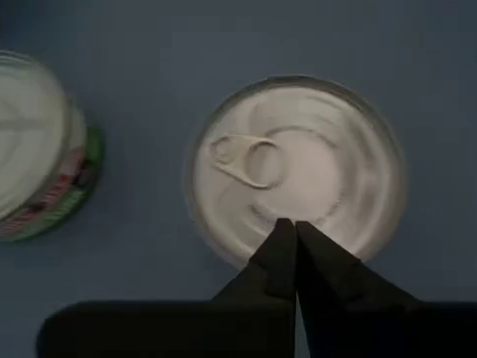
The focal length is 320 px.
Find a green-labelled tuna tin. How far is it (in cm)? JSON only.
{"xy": [25, 147], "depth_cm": 13.3}
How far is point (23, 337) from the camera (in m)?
0.142
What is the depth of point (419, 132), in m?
0.164
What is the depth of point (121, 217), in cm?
15.6
